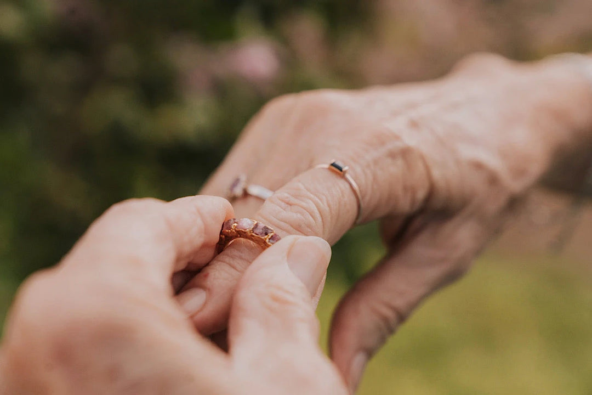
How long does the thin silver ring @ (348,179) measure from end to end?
Looks like 1.8cm.
